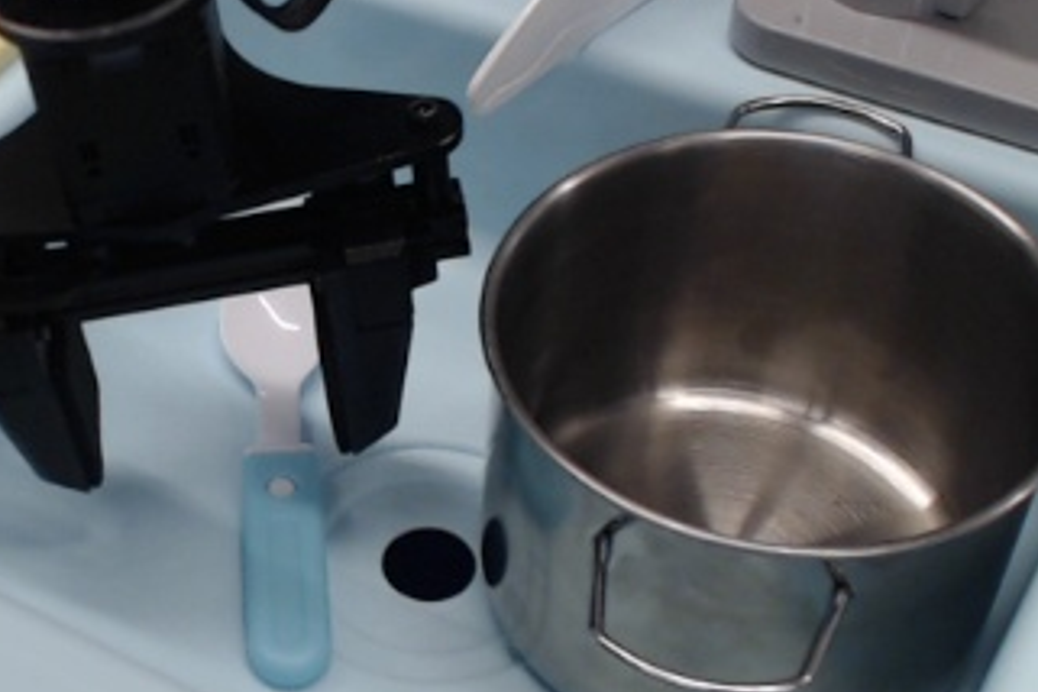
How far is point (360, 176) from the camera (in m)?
0.324
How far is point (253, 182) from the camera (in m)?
0.324
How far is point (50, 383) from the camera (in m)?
0.346
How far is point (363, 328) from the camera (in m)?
0.341
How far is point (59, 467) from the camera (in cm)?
36.5
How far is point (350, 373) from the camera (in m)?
0.350
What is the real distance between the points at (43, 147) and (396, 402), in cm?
7.9
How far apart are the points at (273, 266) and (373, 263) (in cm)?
2.0
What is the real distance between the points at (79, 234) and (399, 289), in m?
0.055
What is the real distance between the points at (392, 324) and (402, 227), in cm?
1.9
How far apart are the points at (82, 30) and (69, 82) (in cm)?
1.8
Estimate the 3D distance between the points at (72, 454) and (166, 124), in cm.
7.8
